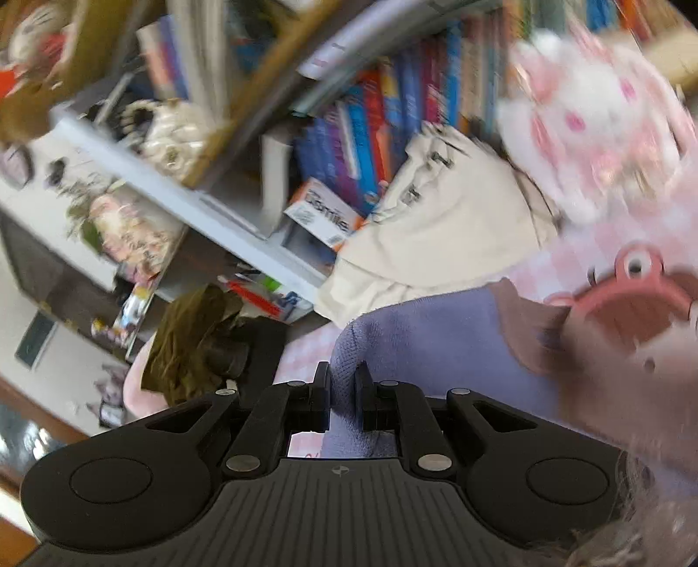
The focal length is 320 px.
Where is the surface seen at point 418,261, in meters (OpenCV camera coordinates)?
(0.100, -0.038, 0.402)

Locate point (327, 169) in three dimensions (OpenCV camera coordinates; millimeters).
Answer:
(-16, -175, 449)

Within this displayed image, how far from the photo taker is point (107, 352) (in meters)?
2.091

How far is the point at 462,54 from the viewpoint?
27.3 centimetres

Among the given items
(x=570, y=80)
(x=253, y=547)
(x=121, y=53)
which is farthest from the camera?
(x=121, y=53)

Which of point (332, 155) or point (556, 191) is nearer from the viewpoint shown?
point (556, 191)

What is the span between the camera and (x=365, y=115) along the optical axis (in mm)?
372

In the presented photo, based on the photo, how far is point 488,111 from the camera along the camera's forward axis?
0.315 metres

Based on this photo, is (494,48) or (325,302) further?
(325,302)

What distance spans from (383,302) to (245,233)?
0.730ft

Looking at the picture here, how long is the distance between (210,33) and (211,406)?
15.57 inches

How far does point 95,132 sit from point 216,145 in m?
0.221

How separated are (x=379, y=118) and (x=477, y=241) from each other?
19.6cm

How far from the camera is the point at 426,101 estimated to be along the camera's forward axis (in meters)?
0.335

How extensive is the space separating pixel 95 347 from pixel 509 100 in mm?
2854

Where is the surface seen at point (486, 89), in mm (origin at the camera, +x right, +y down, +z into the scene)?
(170, -233, 295)

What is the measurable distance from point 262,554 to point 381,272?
1.338ft

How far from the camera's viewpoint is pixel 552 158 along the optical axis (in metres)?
0.226

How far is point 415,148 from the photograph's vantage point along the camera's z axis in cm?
38.1

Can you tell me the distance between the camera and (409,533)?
0.039 m

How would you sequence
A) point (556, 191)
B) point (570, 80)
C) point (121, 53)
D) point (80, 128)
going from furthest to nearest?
point (80, 128)
point (121, 53)
point (556, 191)
point (570, 80)

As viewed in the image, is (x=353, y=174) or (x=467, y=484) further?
(x=353, y=174)

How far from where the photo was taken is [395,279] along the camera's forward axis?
16.67 inches
